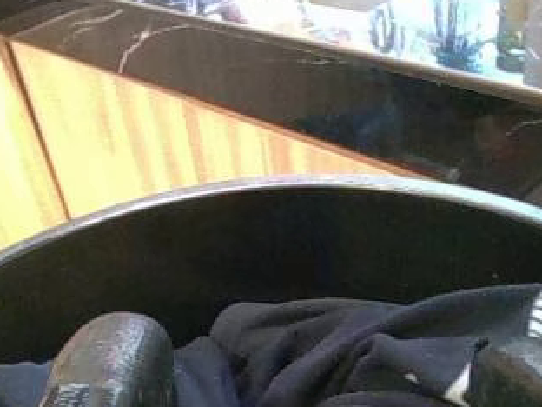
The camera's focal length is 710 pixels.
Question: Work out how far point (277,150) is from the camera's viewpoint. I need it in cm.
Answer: 79.7 cm

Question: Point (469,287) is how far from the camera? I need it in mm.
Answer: 271 mm

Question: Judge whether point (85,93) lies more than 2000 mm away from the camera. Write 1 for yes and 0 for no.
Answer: 0

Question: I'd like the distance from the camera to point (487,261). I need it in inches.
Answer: 10.3 in

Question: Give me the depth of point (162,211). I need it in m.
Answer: 0.261 m

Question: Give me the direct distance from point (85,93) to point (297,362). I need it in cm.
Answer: 87.7 cm

